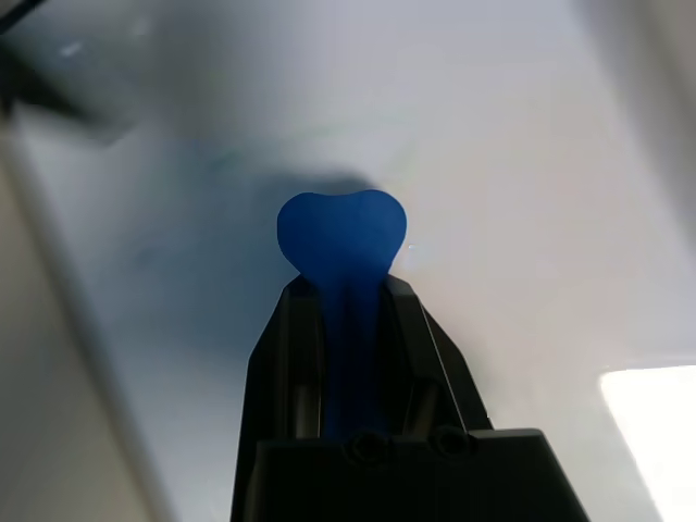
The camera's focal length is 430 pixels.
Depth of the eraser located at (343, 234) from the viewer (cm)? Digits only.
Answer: 12.5
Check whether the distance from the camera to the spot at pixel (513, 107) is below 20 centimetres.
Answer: Yep.
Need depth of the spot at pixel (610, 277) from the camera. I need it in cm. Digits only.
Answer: 14.5
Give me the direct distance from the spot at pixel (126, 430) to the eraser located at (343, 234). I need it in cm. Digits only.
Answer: 13.9
